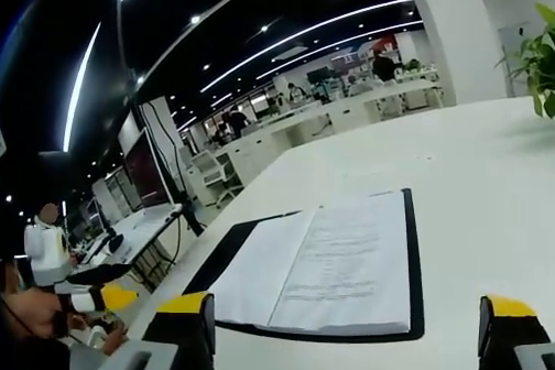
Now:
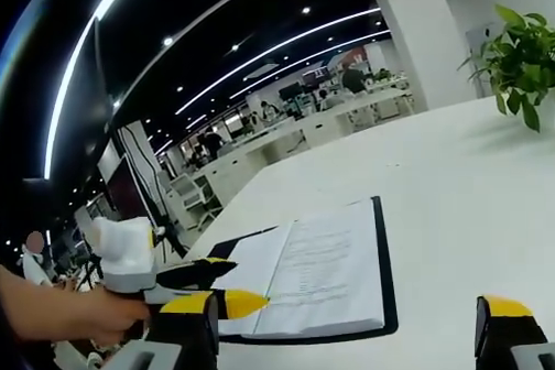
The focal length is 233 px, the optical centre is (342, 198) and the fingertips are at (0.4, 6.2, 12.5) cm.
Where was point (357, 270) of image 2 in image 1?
[384, 267]
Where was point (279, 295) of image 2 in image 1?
[297, 287]
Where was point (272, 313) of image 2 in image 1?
[289, 305]
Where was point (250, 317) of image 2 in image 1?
[265, 308]
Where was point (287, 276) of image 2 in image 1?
[308, 267]
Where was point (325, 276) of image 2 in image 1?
[349, 271]
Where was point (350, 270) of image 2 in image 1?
[377, 266]
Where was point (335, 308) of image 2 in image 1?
[358, 307]
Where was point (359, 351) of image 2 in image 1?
[382, 355]
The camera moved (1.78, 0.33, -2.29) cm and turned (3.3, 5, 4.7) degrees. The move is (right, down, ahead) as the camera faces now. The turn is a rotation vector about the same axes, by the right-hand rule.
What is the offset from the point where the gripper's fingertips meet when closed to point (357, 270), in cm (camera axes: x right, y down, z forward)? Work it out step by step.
Match in image 1: (384, 267)
Lens distortion: too large to triangulate
Depth ≈ 32.1 cm
Right of the camera ≈ 2.2 cm
Down from the camera ≈ 10.3 cm
From the fingertips = (right, down, depth) − fingertips = (2.2, 10.3, 32.1) − (0.4, 6.2, 12.5) = (1.8, 4.1, 19.6) cm
If I closed now, would that point be between the fingertips? no
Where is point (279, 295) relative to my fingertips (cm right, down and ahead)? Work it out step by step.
Match in image 1: (297, 287)
Lens distortion: too large to triangulate
Depth ≈ 33.0 cm
Right of the camera ≈ -9.8 cm
Down from the camera ≈ 15.1 cm
From the fingertips = (right, down, depth) − fingertips = (-9.8, 15.1, 33.0) − (0.4, 6.2, 12.5) = (-10.2, 8.9, 20.5) cm
If I closed now, would that point be between the fingertips? no
